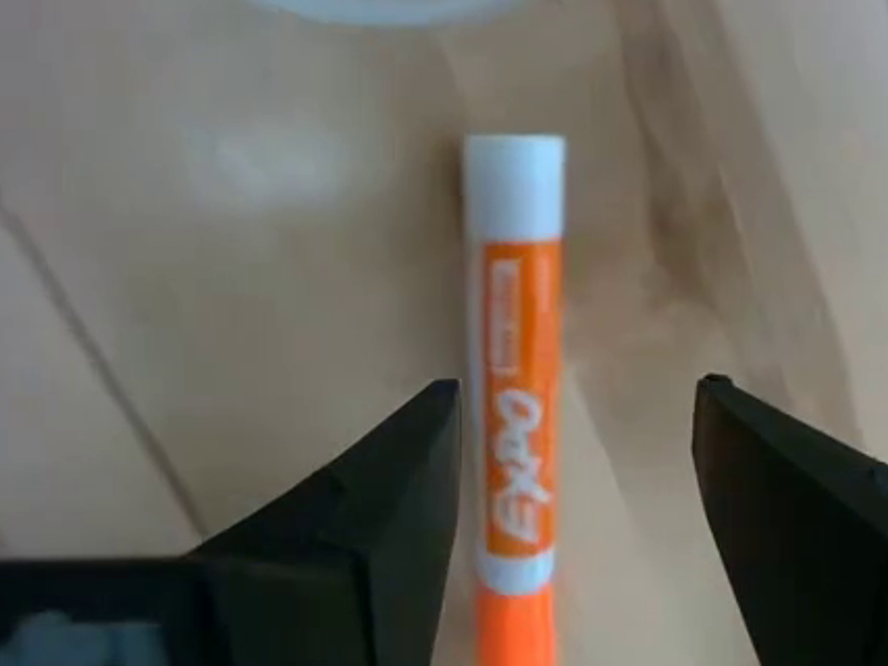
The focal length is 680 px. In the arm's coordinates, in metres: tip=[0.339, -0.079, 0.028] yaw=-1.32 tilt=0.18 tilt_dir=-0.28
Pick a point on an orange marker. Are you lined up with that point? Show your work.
Orange marker: pixel (512, 161)
Spot straight below the gripper: (557, 347)
Gap right in the image ≈ -0.010 m
Gap up in the image ≈ 0.040 m
Image right, in the arm's axes = (cos(yaw), sin(yaw)) = (cos(-1.32), sin(-1.32)) = (0.248, -0.969)
Image up, in the arm's axes = (-sin(yaw), cos(yaw)) = (0.969, 0.248)
Move = gap right · image right + gap up · image up = -0.010 · (0.248, -0.969) + 0.040 · (0.969, 0.248) = (0.036, 0.020) m
Goal = tip + move = (0.339, -0.079) + (0.036, 0.020) = (0.375, -0.059) m
Distance to move = √(0.036² + 0.020²) = 0.041 m
Lined up (within 0.02 m)? 0.041 ≥ 0.02, so no
